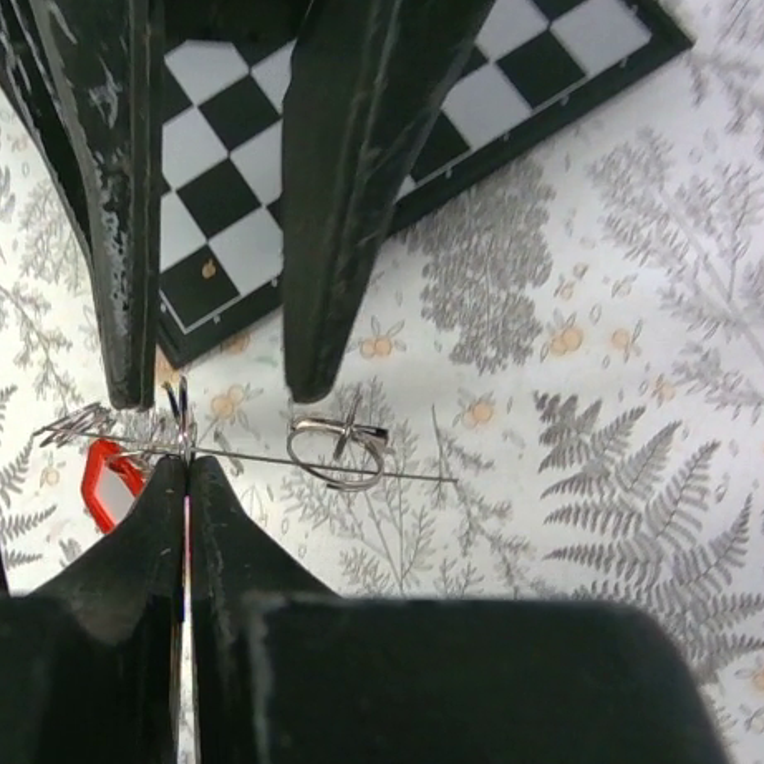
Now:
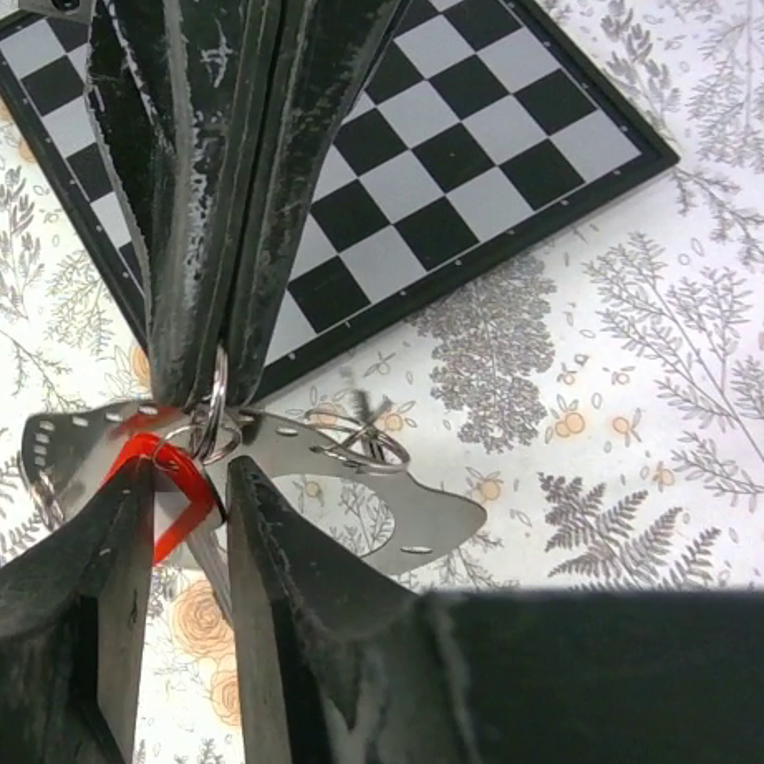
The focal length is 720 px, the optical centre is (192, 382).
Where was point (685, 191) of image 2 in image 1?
[699, 79]
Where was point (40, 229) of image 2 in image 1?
[8, 158]
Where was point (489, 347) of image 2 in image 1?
[483, 262]
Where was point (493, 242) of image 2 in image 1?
[486, 149]
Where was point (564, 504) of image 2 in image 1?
[558, 424]
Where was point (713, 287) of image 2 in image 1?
[725, 185]
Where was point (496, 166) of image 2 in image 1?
[491, 62]
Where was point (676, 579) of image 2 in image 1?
[672, 494]
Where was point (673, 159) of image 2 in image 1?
[688, 43]
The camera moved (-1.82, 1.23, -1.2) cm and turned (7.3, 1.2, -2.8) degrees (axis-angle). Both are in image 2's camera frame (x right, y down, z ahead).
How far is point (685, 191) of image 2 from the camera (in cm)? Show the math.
Match in image 1: (699, 79)
Lens distortion: too large to triangulate
Depth ≈ 41.5 cm
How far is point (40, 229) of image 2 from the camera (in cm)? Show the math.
Match in image 1: (8, 158)
Lens distortion: small
With the camera's turn undone = (8, 158) rotated by (-7.3, -1.2, 2.8) degrees = (7, 246)
Shift in x = 7 − 40 = -33 px
Pixels from centre = 7 − 192 = -185 px
Depth = (focal length × move right − pixels from centre × move ahead) ÷ shift = (720 × (-1.82) − (-185) × (-1.2)) ÷ (-33) = (-1310.4 − 222) ÷ (-33) = -1532.4 ÷ (-33) = 46.4 cm
